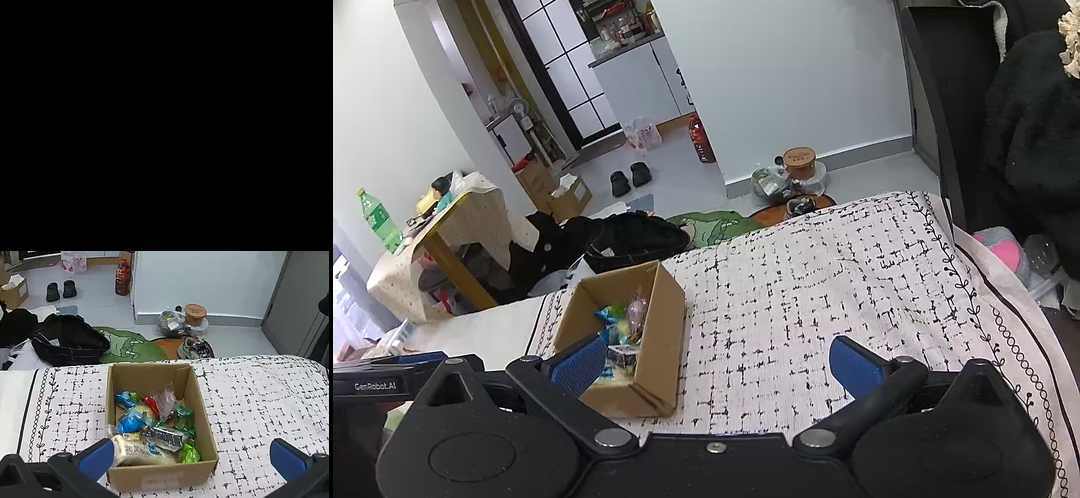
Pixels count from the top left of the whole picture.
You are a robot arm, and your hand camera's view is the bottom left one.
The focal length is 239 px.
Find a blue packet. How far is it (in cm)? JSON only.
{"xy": [130, 421], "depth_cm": 38.8}
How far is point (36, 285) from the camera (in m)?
1.694
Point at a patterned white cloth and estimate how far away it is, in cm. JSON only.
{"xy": [259, 406], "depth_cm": 51.2}
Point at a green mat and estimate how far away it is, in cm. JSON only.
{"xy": [128, 348], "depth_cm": 128.1}
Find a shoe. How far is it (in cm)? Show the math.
Position in the image: (194, 348)
Endpoints: (178, 348), (211, 348)
Size in the image = 211 - 178 = 33 px
Real size ≈ 17.7 cm
Depth = focal length * real size / size in the image = 239 * 17.7 / 33 = 128.2 cm
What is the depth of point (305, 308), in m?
1.252
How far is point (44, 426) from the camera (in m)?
0.390
